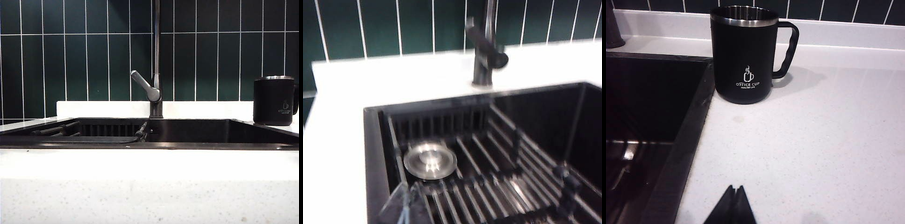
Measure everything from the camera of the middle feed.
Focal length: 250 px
Query: How much does the wrist need to advance for the fingertips to be even with the black ribbed rack located at column 493, row 170? I need it in cm. Roughly is fine. Number only.
Result: 24
Query: How far forward until the jaws are level with the round shiny drain located at column 430, row 160? I need it in cm. Roughly is fine. Number only.
Result: 23
Query: How big is the sideways gap from the hand to the black ribbed rack located at column 493, row 170, and which way? I need it in cm. Roughly is fine.
Result: right: 11
